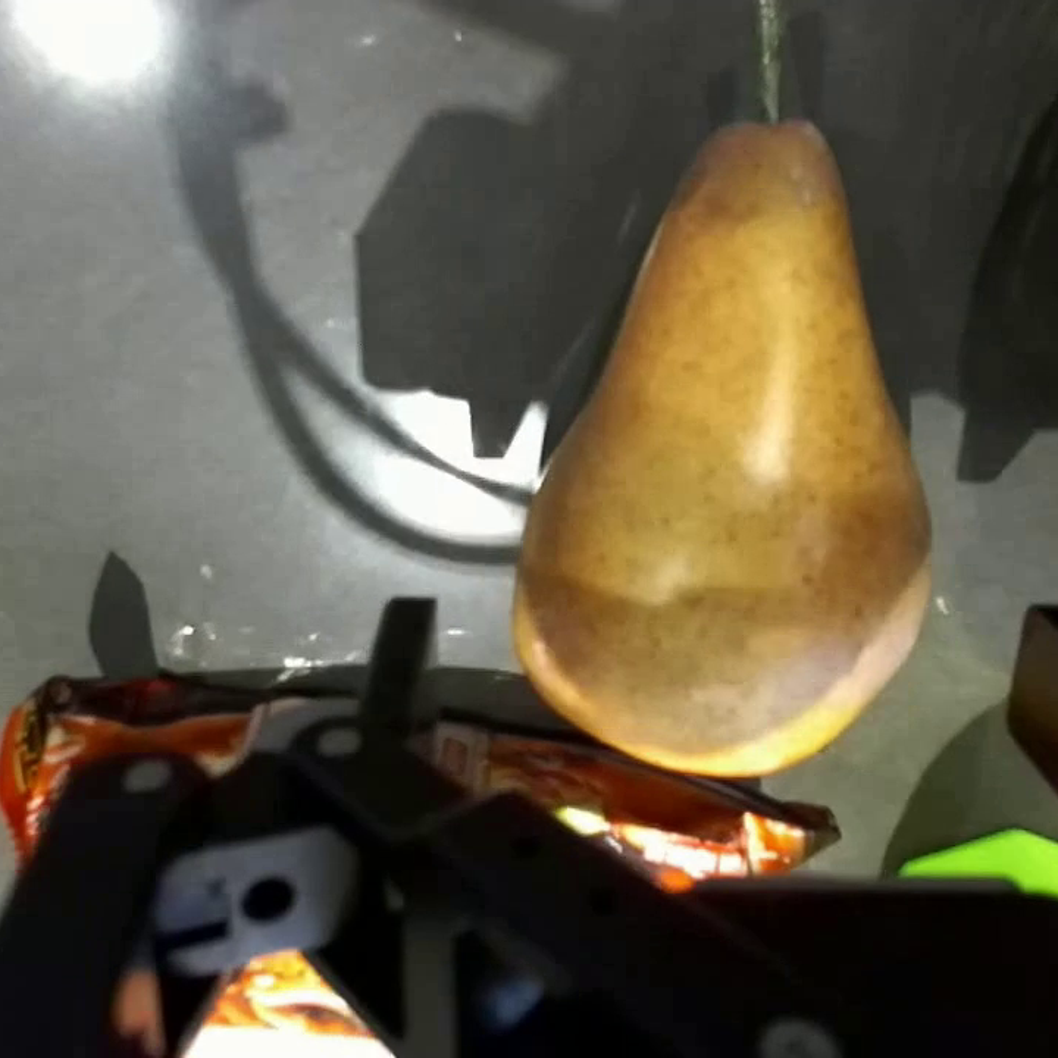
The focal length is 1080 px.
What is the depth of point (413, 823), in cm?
9.7
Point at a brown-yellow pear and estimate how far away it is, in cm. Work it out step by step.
Pixel: (731, 441)
Edge pixels: (636, 757), (859, 279)
Size in the image = √((859 − 636)² + (757 − 279)²) = 527 px
True size ≈ 8.3 cm
Depth = focal length × true size ÷ size in the image = 1080 × 8.3 ÷ 527 = 17.0 cm
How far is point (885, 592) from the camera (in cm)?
16.6
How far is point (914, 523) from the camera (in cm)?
17.3
